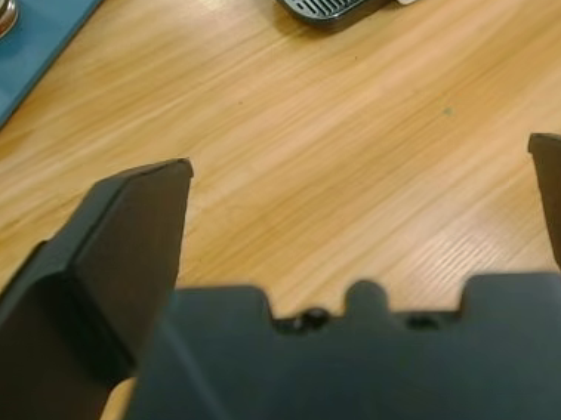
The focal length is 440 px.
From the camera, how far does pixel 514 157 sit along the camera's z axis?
0.34 m

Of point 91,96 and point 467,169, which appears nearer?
point 467,169

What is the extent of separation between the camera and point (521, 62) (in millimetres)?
367

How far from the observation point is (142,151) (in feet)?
1.16

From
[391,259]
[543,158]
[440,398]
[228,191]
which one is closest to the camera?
[440,398]

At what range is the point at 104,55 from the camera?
1.254 ft

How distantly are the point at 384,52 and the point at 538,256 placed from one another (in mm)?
215

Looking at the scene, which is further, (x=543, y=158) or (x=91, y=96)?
(x=91, y=96)

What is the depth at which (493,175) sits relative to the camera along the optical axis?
332 millimetres

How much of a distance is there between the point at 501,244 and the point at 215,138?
0.23 meters

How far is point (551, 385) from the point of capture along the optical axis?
0.04m

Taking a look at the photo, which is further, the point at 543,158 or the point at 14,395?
the point at 543,158

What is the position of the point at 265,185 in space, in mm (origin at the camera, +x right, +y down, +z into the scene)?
(-11, -19, 339)

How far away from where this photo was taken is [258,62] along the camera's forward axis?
376mm

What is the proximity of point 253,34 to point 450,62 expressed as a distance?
0.577 ft

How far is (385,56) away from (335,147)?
0.334 feet

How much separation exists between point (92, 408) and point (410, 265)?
25.7cm

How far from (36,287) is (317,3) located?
0.35 m

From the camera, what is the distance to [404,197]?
33.0cm

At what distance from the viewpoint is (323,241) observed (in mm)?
322

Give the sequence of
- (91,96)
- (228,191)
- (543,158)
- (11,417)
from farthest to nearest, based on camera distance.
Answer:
(91,96)
(228,191)
(543,158)
(11,417)

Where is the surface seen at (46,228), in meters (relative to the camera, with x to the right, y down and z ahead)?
(-0.159, 0.012, 0.334)

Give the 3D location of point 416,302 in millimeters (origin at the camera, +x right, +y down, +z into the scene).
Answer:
(96, 66, 303)
